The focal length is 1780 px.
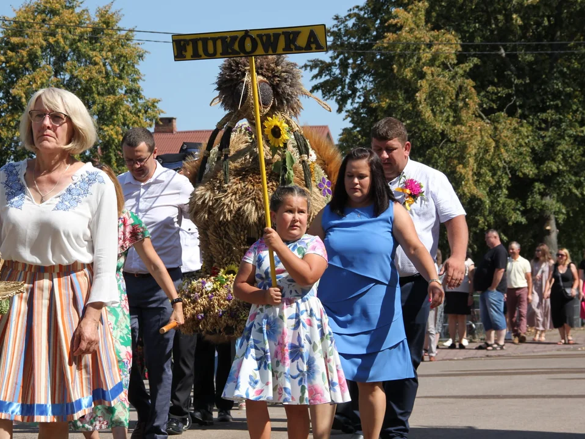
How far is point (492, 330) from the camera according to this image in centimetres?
3029

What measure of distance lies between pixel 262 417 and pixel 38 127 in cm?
247

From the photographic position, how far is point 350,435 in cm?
1286

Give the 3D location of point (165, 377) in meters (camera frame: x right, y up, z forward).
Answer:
(-0.84, -1.05, 11.74)

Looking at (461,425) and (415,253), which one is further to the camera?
(461,425)

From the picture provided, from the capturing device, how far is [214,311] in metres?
12.0

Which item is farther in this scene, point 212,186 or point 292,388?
point 212,186

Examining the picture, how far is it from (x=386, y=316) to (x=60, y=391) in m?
3.02

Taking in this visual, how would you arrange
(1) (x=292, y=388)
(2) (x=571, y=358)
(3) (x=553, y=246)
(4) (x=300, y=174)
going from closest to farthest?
(1) (x=292, y=388)
(4) (x=300, y=174)
(2) (x=571, y=358)
(3) (x=553, y=246)

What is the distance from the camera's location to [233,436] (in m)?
12.8

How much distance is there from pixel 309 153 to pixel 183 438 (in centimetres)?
227

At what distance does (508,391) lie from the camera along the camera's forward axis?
706 inches

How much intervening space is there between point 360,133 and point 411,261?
148 feet

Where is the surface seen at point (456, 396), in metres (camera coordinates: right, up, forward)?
(1.62, -1.75, 17.58)

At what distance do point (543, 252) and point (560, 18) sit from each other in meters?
19.7

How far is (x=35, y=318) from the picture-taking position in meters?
7.73

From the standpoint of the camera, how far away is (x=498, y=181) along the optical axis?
4994cm

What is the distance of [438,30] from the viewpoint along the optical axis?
52925 mm

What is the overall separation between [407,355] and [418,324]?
1.03 meters

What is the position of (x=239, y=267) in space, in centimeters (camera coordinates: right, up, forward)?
(-30, -28, 1008)

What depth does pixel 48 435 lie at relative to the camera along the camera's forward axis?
7.98 meters

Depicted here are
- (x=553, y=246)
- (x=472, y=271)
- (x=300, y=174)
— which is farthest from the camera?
(x=553, y=246)

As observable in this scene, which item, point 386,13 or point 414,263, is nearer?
point 414,263
